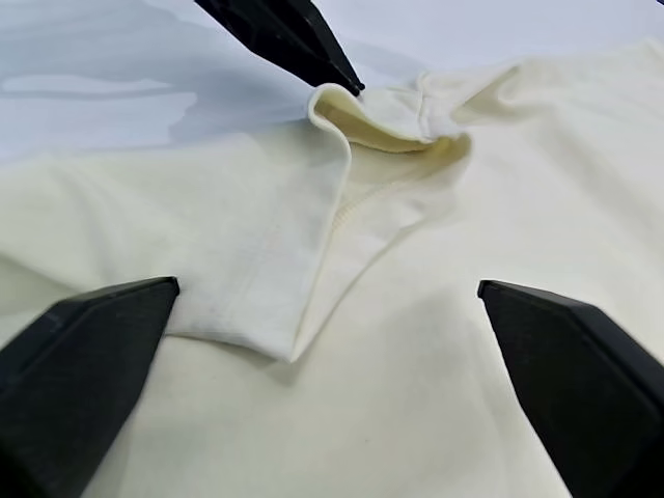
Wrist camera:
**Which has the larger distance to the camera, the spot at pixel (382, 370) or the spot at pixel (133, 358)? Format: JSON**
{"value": "spot at pixel (382, 370)"}

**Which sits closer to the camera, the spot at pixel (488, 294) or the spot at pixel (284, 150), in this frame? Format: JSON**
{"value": "spot at pixel (488, 294)"}

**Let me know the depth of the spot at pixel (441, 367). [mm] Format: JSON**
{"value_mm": 104}

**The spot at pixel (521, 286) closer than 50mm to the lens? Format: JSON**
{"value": false}

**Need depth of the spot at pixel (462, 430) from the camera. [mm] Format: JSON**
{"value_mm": 96}

